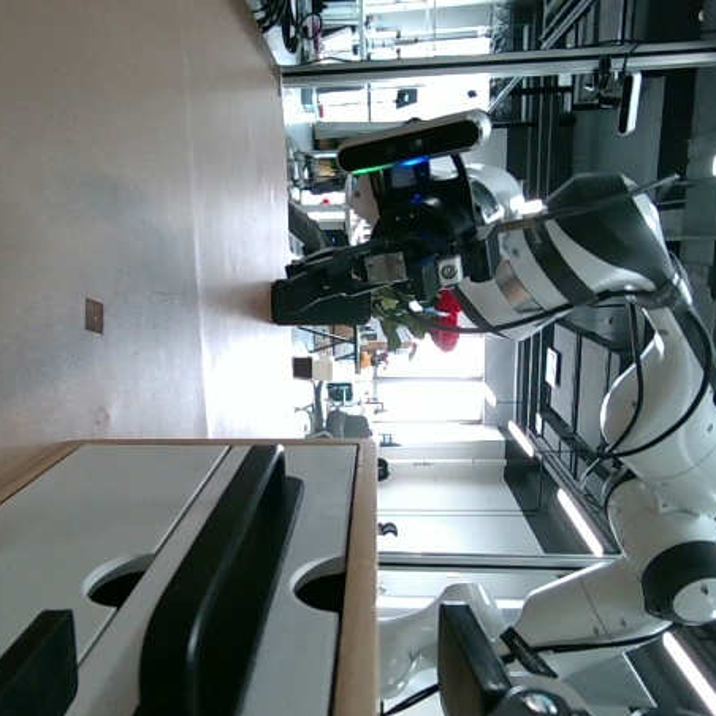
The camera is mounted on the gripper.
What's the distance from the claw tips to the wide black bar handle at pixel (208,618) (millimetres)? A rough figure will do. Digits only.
14
